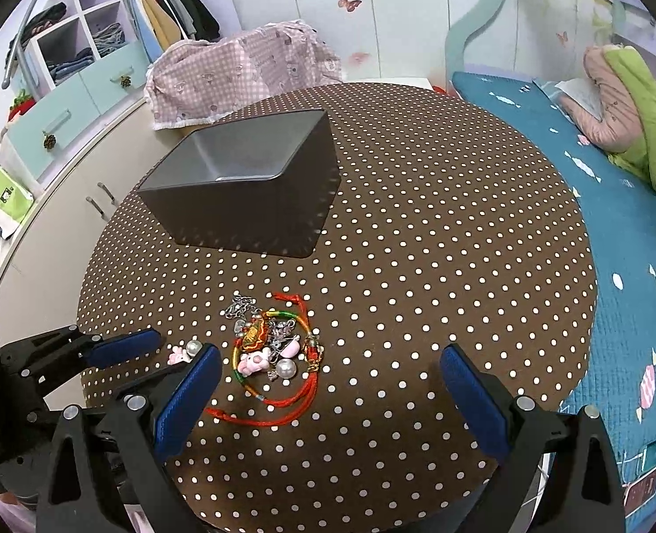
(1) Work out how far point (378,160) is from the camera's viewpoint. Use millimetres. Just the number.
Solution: 241
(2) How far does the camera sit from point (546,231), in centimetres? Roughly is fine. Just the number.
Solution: 16
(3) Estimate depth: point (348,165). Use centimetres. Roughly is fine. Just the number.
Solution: 24
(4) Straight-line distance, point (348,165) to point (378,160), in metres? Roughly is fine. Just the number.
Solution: 0.03
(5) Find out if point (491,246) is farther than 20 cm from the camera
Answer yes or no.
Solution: No.
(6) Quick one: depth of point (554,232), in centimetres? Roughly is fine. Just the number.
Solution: 16
